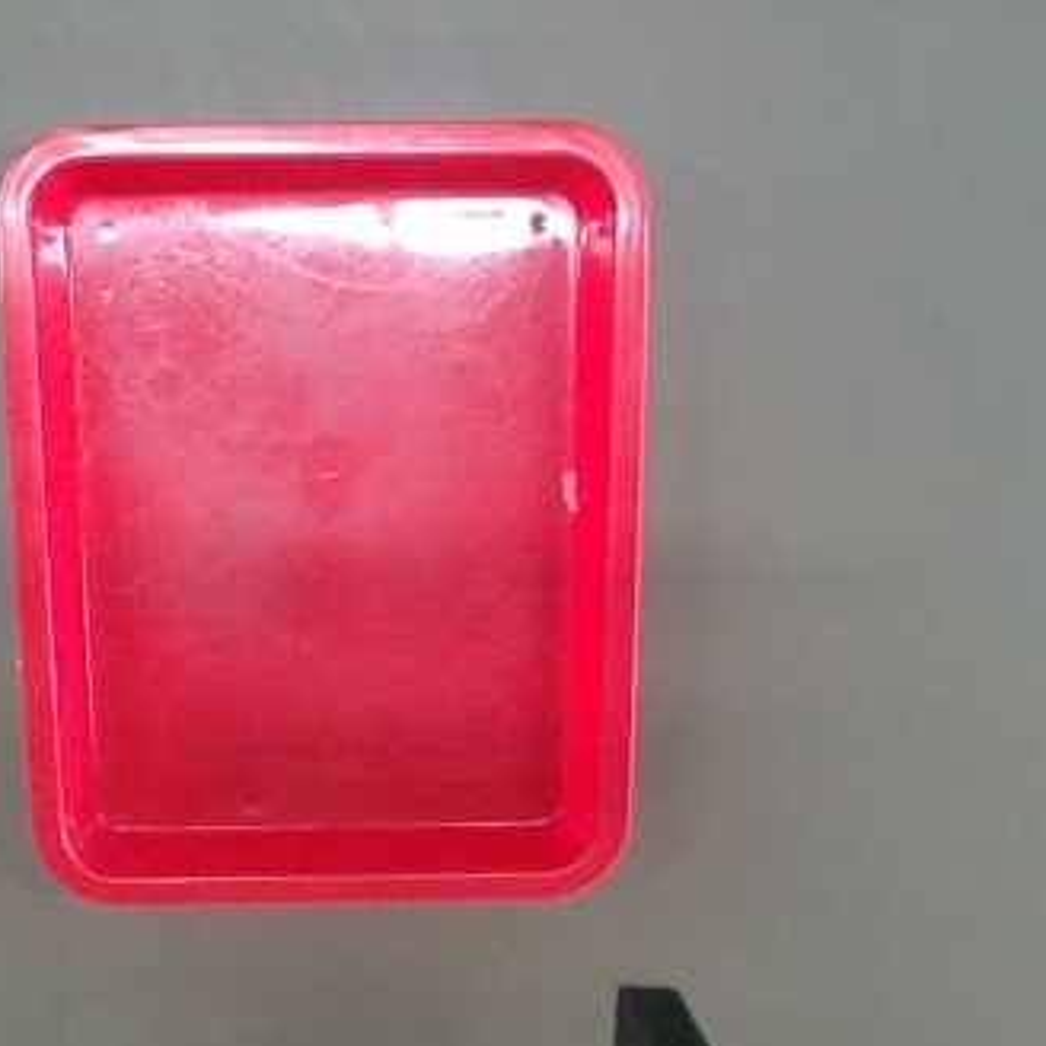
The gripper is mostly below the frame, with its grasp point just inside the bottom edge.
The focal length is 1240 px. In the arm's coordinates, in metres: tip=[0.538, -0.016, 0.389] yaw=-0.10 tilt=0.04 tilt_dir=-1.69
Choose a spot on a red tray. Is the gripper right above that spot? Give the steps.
Red tray: at (320, 511)
Going straight down, the gripper lands at: (314, 562)
Offset right in the image ≈ 0.003 m
Offset up in the image ≈ 0.022 m
Image right, in the arm's axes = (cos(yaw), sin(yaw)) = (cos(-0.10), sin(-0.10)) = (0.995, -0.100)
Image up, in the arm's axes = (-sin(yaw), cos(yaw)) = (0.100, 0.995)
Move = offset right × image right + offset up × image up = 0.003 × (0.995, -0.100) + 0.022 × (0.100, 0.995) = (0.005, 0.022) m
Goal = tip + move = (0.538, -0.016) + (0.005, 0.022) = (0.543, 0.006) m
Distance to move = √(0.005² + 0.022²) = 0.023 m
Lined up (within 0.02 m)? 0.023 ≥ 0.02, so no
